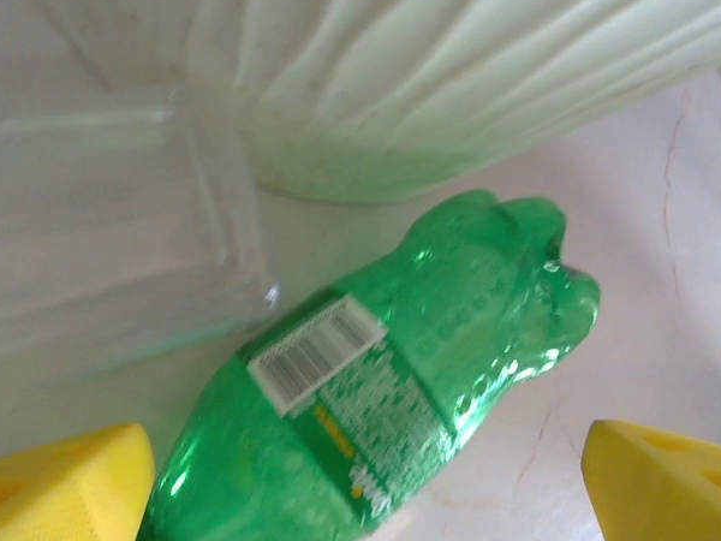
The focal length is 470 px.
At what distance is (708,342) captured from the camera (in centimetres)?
28.2

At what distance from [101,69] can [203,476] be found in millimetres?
122

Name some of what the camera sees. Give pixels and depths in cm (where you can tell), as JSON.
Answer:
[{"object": "green bottle", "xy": [430, 368], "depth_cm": 11.3}, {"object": "clear bottle", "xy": [94, 224]}]

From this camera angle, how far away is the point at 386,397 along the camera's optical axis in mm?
108

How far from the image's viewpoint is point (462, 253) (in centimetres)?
13.0

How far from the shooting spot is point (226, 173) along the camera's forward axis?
0.336 ft

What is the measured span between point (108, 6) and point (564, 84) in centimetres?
10.6

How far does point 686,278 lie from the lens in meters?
0.28

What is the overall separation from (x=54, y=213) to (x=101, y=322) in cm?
2.2

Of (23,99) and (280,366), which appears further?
(23,99)

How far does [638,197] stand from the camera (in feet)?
0.91

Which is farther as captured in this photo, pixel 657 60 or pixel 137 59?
pixel 137 59

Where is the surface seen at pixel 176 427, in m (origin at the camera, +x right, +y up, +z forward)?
(-0.055, -0.047, 0.140)

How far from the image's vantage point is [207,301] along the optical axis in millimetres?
98

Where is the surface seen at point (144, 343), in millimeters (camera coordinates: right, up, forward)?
(-44, -15, 96)

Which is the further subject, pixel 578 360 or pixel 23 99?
pixel 578 360

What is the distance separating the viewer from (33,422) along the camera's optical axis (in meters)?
0.12
